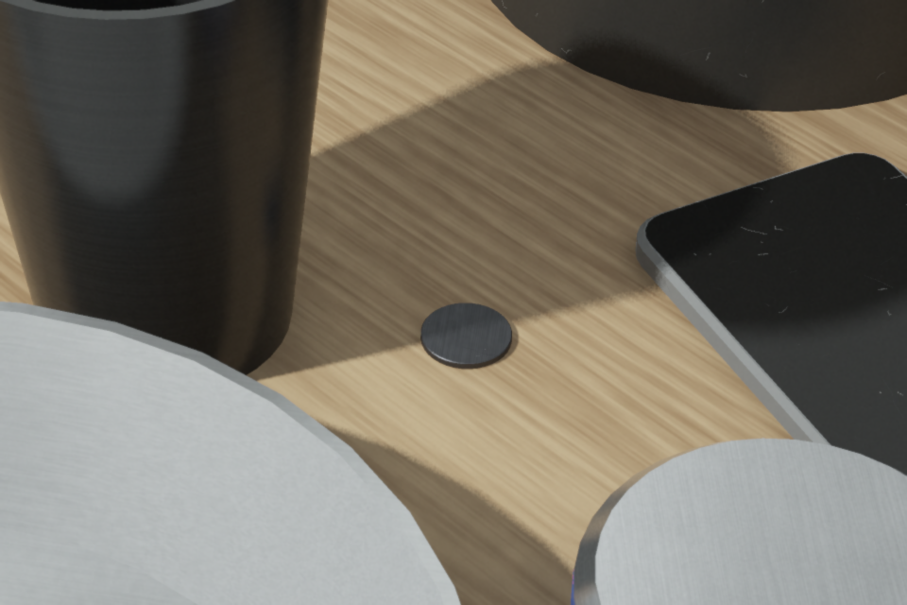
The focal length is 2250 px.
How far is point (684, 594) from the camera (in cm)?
43.3
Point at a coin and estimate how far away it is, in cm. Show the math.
Location: (466, 336)
Edge pixels: (420, 336), (511, 336)
Size in the image = 511 − 420 = 91 px
Physical size ≈ 2.2 cm
Distance from the camera = focal length × physical size / size in the image = 2250 × 2.2 / 91 = 54.4 cm
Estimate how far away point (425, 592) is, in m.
0.42
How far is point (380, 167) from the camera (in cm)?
58.8
